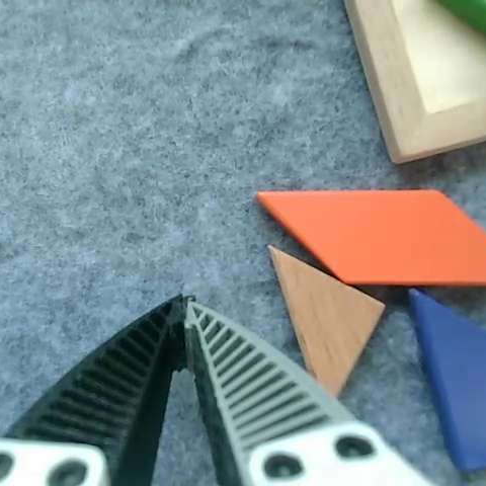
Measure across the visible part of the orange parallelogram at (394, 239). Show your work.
True size ≈ 2.4 cm
Edge pixels: (394, 190), (394, 284)
Apparent size = 284 − 190 = 94 px
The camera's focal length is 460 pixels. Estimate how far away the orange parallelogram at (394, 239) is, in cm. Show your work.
Depth = focal length × true size ÷ apparent size = 460 × 2.4 ÷ 94 = 11.7 cm
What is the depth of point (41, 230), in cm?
14.1
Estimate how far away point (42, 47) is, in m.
0.145
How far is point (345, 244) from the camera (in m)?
0.121
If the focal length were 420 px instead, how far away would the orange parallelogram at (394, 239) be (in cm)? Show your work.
Depth = focal length × true size ÷ apparent size = 420 × 2.4 ÷ 94 = 10.7 cm
